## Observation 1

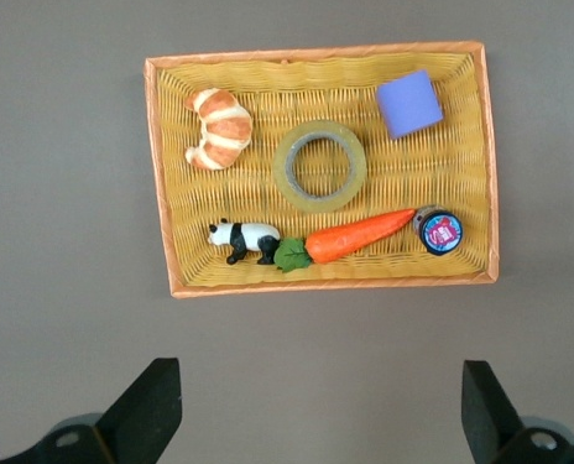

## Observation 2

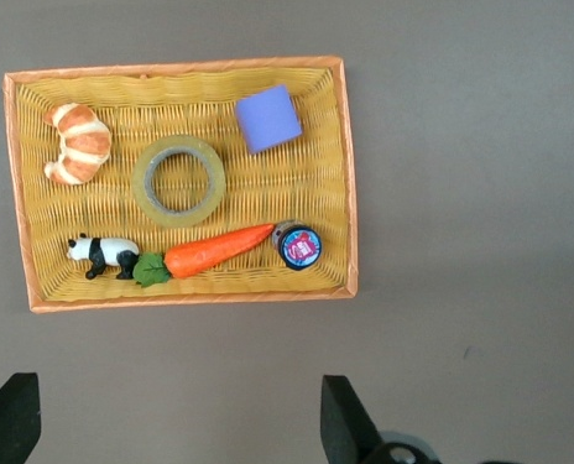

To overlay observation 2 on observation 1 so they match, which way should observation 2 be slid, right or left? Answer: right
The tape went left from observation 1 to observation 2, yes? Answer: yes
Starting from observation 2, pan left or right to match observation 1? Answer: left
